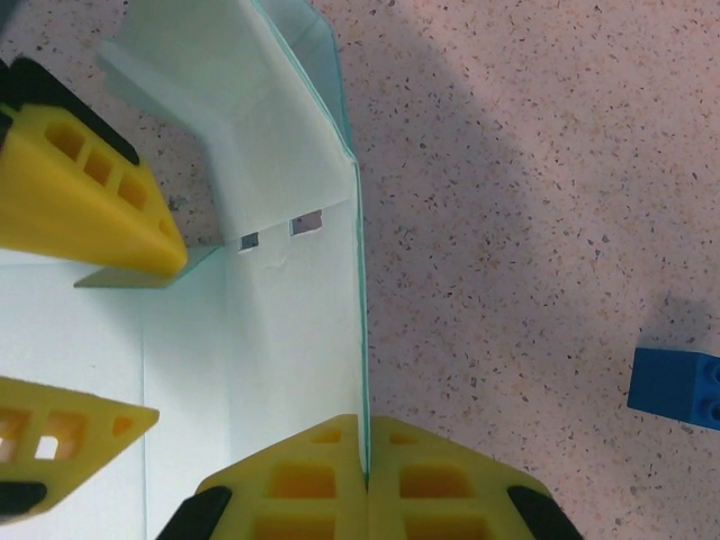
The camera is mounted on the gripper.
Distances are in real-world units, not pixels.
distance from point (75,59) to point (632,446) is roughly 33.6 cm
The estimated distance from point (587,333) to point (683,127) is 13.4 cm.
Relative to the camera, point (683,127) sits at a depth of 25.0 cm.
The camera is separated from point (528,288) by 22.6 cm.
The distance from the camera to point (632,446) is 22.5 cm.
Looking at point (664,251) and point (75,59), the one further back is point (664,251).
Between point (664,251) and point (465,47), the distance is 15.6 cm.
The camera sees point (587,333) at a depth of 22.8 cm.
